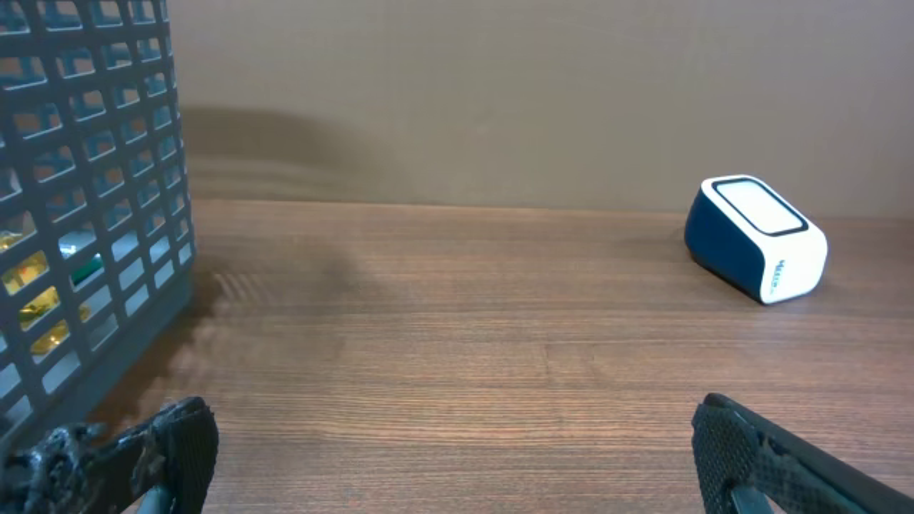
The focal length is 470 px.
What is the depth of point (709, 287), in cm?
45.8
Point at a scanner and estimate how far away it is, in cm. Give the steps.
Position in the image: (754, 239)
Endpoints: (729, 282), (782, 198)
Apparent size = sqrt((782 - 729)^2 + (282 - 198)^2) = 99 px
True size ≈ 9.7 cm
Distance = focal length * true size / apparent size = 470 * 9.7 / 99 = 46.1 cm
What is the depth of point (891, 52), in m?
0.526
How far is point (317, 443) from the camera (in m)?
0.289
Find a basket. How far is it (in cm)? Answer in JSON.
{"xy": [86, 200], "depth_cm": 25.2}
